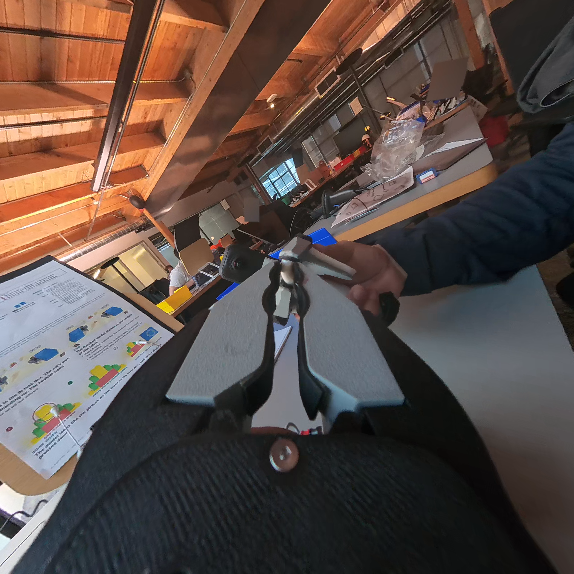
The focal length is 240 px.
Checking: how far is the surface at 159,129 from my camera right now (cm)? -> 494.1cm
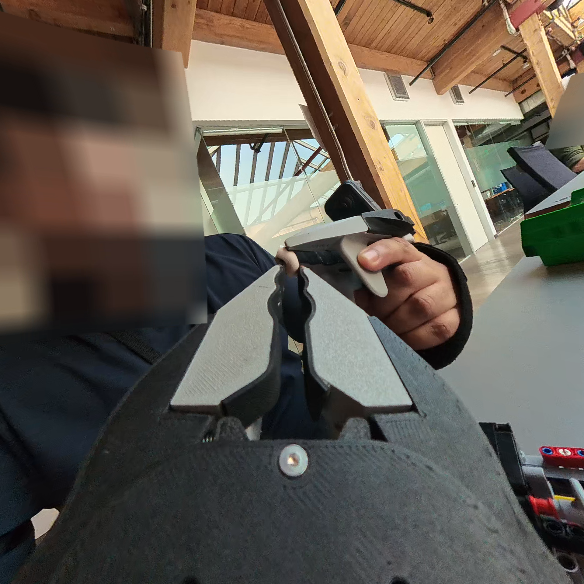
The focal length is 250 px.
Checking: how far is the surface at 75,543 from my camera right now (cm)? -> 4.0cm
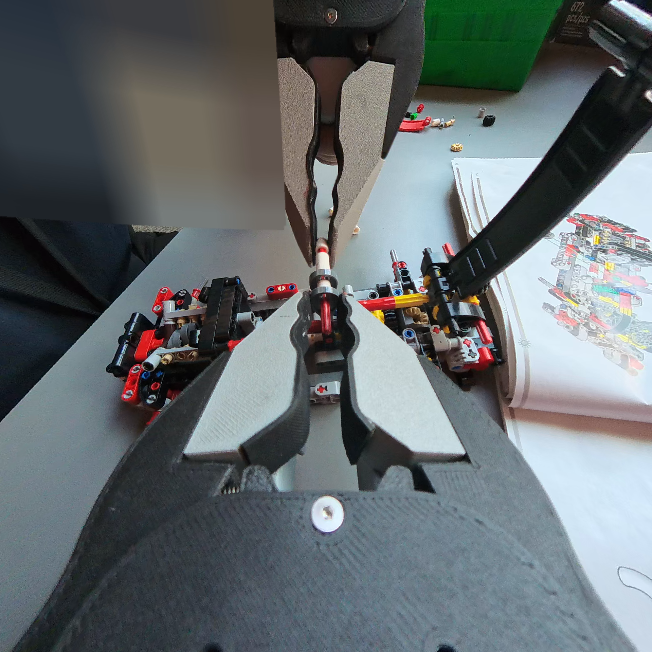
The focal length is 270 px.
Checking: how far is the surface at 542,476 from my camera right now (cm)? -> 13.6cm
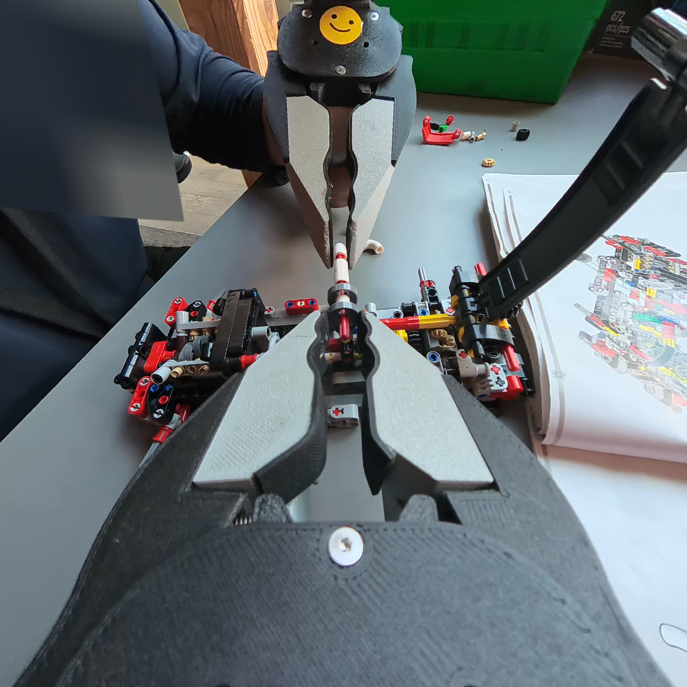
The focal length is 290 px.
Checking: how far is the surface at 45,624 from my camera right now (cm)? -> 13.5cm
